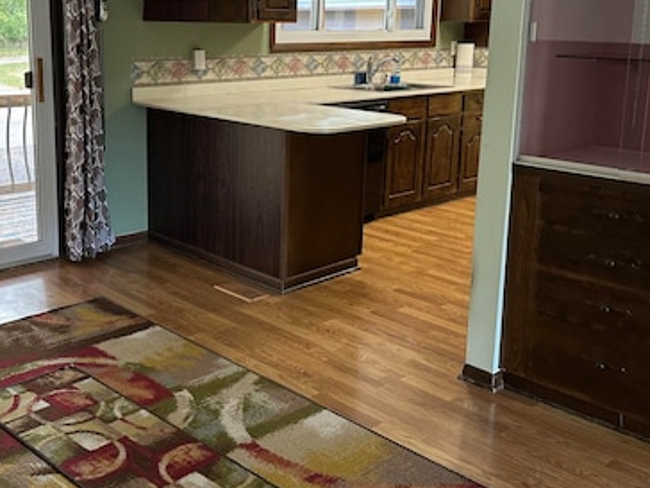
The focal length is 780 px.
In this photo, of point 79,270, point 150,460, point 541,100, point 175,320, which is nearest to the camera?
point 150,460

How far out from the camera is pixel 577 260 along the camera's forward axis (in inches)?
118

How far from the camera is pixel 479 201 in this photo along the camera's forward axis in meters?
3.18

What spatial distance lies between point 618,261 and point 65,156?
10.0 feet

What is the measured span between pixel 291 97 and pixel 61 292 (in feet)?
7.13

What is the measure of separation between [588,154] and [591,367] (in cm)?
80

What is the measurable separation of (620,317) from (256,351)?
148 centimetres

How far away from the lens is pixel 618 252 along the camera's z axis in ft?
9.54

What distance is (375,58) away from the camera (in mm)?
6467

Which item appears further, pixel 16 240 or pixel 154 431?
pixel 16 240

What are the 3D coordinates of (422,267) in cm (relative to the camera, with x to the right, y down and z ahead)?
(57, 13, 479)

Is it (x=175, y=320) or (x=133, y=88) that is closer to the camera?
(x=175, y=320)

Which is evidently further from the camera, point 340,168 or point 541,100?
point 340,168

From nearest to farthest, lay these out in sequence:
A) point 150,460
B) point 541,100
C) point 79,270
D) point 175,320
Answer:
point 150,460
point 541,100
point 175,320
point 79,270

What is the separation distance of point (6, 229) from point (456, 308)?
102 inches

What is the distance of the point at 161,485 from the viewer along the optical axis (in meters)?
2.46

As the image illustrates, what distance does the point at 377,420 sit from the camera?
298 centimetres

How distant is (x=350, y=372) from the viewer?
3.36 m

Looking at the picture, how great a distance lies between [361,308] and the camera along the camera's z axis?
13.4 feet

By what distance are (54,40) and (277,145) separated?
1486 millimetres

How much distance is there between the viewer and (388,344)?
12.0 feet

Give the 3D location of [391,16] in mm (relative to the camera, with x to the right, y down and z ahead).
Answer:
(568, -1933, 6626)

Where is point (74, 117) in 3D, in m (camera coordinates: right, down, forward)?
(-1.44, -0.72, 4.34)
